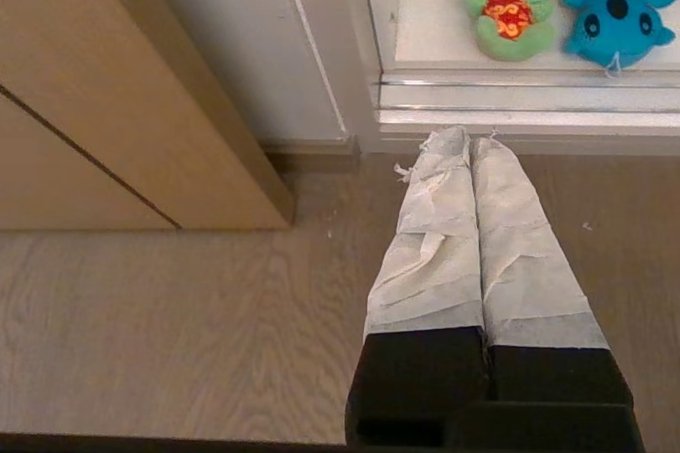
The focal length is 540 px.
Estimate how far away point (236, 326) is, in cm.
73.1
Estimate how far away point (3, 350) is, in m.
0.73
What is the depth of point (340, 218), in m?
0.79
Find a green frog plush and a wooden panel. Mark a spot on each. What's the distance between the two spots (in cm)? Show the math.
Green frog plush: at (508, 0), depth ≈ 74.6 cm
Wooden panel: at (44, 72), depth ≈ 42.1 cm
Difference in the image plane ≈ 44.9 cm
Depth difference = 74.6 - 42.1 = 32.5 cm
Total distance = √(difference in the image plane² + depth difference²) = √(44.9² + 32.5²) = 55.4 cm
